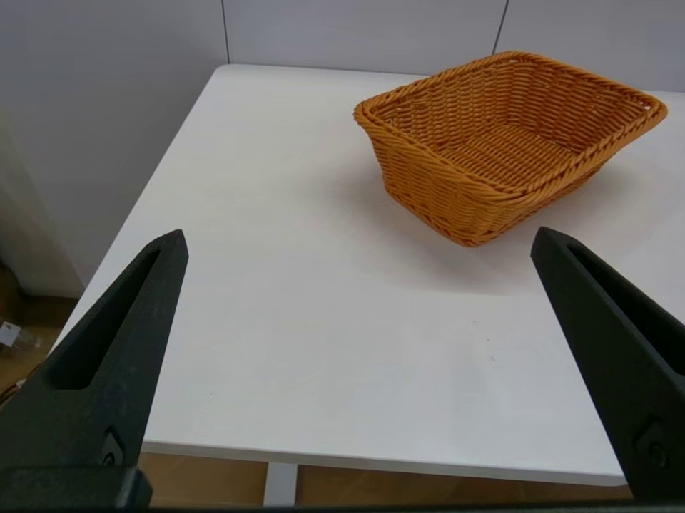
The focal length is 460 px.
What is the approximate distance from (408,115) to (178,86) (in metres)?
0.43

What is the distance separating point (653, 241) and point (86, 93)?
32.25 inches

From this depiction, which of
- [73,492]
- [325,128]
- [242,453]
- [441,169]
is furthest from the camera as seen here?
[325,128]

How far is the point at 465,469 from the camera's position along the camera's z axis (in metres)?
0.29

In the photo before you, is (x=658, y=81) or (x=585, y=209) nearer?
(x=585, y=209)

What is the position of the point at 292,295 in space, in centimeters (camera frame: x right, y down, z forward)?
(-4.1, 3.2, 37.7)

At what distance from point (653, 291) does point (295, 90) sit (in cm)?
49.0

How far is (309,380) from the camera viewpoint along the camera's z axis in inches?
12.69

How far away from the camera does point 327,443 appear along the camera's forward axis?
29.1cm

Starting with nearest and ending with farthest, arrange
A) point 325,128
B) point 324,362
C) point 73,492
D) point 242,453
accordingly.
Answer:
point 73,492 → point 242,453 → point 324,362 → point 325,128

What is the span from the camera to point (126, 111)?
76.2 cm

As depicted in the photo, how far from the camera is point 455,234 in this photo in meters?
0.43

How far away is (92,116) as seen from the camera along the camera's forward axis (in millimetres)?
772

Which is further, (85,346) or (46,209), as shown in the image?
(46,209)

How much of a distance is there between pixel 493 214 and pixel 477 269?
61 mm

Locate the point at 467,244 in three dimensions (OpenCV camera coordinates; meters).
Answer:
(0.115, -0.011, 0.428)

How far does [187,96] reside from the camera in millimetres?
740

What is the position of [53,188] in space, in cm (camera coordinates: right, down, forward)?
(-57.0, -13.4, 89.2)

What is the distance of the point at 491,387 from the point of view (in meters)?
0.33

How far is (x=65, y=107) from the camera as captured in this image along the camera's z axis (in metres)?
0.76

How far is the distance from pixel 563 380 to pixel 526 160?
29.0cm

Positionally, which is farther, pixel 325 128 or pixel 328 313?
pixel 325 128

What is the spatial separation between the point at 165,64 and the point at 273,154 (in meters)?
0.32
